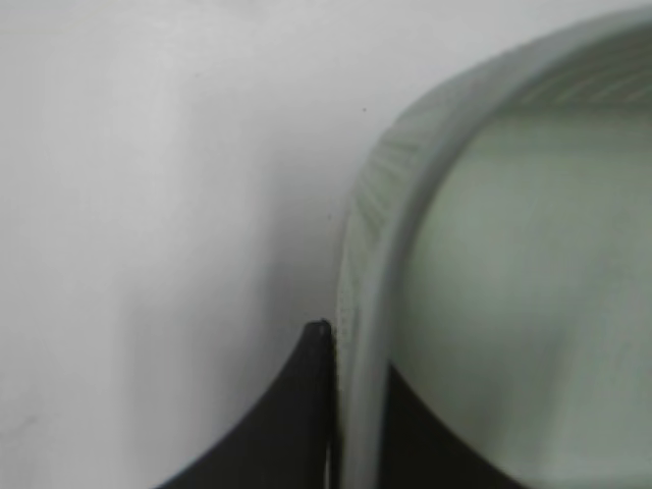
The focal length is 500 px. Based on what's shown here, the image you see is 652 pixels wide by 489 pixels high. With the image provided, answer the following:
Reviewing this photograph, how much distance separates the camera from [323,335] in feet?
0.36

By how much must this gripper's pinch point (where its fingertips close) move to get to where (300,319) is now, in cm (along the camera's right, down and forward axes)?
(-1.3, 0.1, 6.7)

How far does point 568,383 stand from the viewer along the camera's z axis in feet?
0.60

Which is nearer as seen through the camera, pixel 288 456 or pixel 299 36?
pixel 288 456

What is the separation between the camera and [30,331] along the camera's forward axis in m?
0.17

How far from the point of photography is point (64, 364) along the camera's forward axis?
0.18 m

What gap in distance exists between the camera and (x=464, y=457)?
0.222ft

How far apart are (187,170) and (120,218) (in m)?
0.03

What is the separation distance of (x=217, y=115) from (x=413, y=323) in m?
0.10

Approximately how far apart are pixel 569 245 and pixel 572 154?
31 millimetres

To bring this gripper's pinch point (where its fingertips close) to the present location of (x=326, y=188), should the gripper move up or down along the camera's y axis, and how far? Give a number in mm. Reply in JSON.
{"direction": "up", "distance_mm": 47}

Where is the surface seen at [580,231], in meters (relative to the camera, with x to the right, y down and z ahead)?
(0.085, 0.000, 0.171)

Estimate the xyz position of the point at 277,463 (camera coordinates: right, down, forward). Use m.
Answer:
(-0.007, 0.031, 0.066)

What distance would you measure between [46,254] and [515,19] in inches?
7.10

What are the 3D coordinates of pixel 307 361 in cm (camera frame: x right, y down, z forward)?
(-0.4, 2.5, 9.7)

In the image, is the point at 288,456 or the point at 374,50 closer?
the point at 288,456

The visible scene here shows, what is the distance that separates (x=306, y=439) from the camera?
74 mm

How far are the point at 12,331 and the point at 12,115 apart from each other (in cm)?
7.2

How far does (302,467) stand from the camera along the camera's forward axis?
0.216 ft

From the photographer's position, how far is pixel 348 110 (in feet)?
0.57

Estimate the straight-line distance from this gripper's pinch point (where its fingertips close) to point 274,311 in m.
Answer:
0.07

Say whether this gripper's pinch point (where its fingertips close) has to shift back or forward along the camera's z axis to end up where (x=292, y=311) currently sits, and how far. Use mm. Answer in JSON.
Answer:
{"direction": "forward", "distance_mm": 66}

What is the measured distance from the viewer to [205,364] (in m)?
0.18

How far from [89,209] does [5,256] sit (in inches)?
1.23
